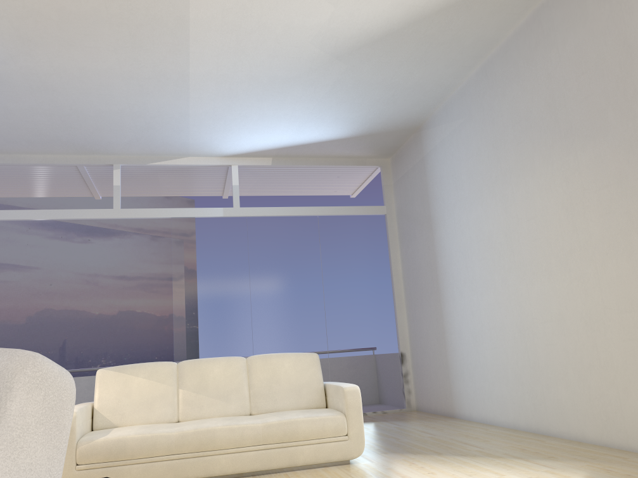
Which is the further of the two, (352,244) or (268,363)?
(352,244)

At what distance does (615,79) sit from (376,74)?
95.2 inches

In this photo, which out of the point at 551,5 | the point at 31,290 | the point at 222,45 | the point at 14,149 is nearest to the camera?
the point at 551,5

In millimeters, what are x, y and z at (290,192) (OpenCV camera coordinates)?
(-473, -767, 9332)

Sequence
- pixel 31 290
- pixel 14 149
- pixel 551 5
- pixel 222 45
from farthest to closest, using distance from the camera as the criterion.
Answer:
1. pixel 31 290
2. pixel 14 149
3. pixel 222 45
4. pixel 551 5

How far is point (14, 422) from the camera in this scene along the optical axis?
2.70ft

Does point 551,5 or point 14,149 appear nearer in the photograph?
point 551,5

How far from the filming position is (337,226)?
7.92 m

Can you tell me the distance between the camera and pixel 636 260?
3785 mm

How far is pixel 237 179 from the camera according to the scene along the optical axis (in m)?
7.72

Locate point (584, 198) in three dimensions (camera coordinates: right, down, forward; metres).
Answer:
(2.02, -0.31, 4.26)

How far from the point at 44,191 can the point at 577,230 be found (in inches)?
287

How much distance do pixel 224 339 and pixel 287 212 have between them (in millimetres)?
1919

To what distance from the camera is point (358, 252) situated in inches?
311

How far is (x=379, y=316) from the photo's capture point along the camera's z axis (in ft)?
25.5

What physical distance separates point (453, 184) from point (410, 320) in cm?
220

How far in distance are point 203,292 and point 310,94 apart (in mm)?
2938

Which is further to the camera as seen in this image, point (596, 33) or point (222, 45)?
point (222, 45)

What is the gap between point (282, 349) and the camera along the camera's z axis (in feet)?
24.2

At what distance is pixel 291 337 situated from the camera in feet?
24.4

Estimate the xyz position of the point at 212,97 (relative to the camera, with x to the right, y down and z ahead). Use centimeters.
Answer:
(-113, -151, 600)

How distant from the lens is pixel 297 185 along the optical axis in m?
8.95

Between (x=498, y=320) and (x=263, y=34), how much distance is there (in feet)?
11.4
